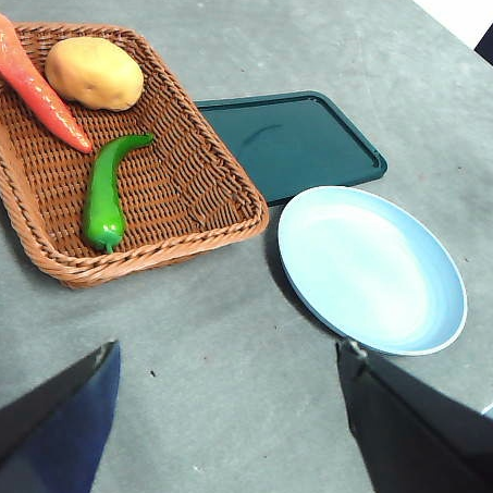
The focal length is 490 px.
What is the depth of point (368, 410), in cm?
11.0
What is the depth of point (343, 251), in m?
0.50
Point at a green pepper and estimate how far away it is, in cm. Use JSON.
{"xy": [105, 194], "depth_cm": 39.3}
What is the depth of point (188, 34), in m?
0.67
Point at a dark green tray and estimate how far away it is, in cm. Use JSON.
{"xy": [291, 140], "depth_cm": 59.1}
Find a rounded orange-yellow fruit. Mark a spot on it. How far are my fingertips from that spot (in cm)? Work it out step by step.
Where the fingertips would meet: pixel (230, 355), depth ~ 13.3 cm
Rounded orange-yellow fruit: pixel (94, 73), depth ~ 45.5 cm
Forward = object depth - fingertip depth = 45.5 - 13.3 = 32.2 cm
Right of the fingertips ~ -12.6 cm
Down from the fingertips ~ -19.4 cm
Distance = sqrt(forward**2 + right**2 + down**2) = sqrt(32.2**2 + (-12.6)**2 + (-19.4)**2) = 39.6 cm
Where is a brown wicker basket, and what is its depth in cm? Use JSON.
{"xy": [136, 195], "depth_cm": 44.4}
